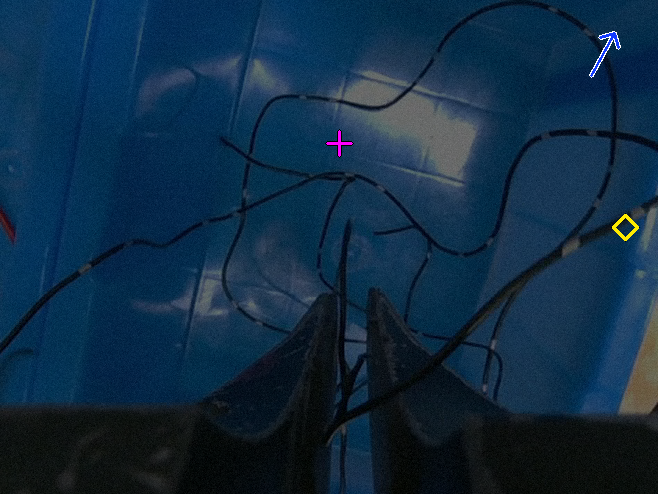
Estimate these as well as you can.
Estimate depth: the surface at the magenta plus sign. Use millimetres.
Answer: About 235 millimetres
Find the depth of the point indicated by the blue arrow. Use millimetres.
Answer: About 165 millimetres
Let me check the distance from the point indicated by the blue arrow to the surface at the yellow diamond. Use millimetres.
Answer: About 70 millimetres
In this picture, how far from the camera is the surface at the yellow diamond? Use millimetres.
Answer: About 137 millimetres
